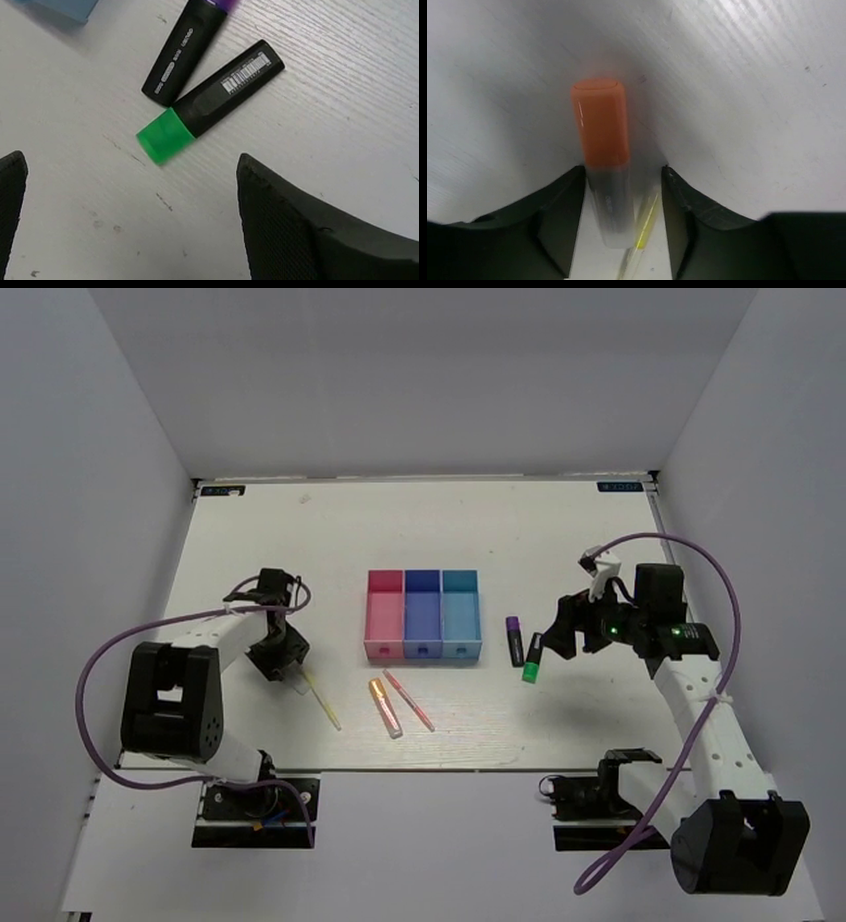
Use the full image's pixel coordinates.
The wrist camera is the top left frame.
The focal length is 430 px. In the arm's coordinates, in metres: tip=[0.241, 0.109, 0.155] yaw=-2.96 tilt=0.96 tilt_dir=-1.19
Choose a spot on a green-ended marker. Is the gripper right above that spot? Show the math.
Green-ended marker: pixel (213, 98)
Spot straight below the gripper: (199, 148)
Offset right in the image ≈ 0.012 m
Offset up in the image ≈ 0.032 m
Image right, in the arm's axes = (cos(yaw), sin(yaw)) = (cos(-2.96), sin(-2.96)) = (-0.984, -0.181)
Image up, in the arm's axes = (-sin(yaw), cos(yaw)) = (0.181, -0.984)
Move = offset right × image right + offset up × image up = 0.012 × (-0.984, -0.181) + 0.032 × (0.181, -0.984) = (-0.006, -0.034) m
New position = tip + move = (0.241, 0.109) + (-0.006, -0.034) = (0.235, 0.075) m
Distance to move = √((-0.006)² + (-0.034)²) = 0.035 m
Lined up (within 0.02 m)? 0.035 ≥ 0.02, so no
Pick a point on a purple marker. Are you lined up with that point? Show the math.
Purple marker: pixel (198, 26)
Spot straight below the gripper: (199, 148)
Offset right in the image ≈ 0.002 m
Offset up in the image ≈ 0.078 m
Image right, in the arm's axes = (cos(yaw), sin(yaw)) = (cos(-2.96), sin(-2.96)) = (-0.984, -0.181)
Image up, in the arm's axes = (-sin(yaw), cos(yaw)) = (0.181, -0.984)
Move = offset right × image right + offset up × image up = 0.002 × (-0.984, -0.181) + 0.078 × (0.181, -0.984) = (0.012, -0.077) m
New position = tip + move = (0.241, 0.109) + (0.012, -0.077) = (0.253, 0.032) m
Distance to move = √(0.012² + (-0.077)²) = 0.078 m
Lined up (within 0.02 m)? 0.078 ≥ 0.02, so no
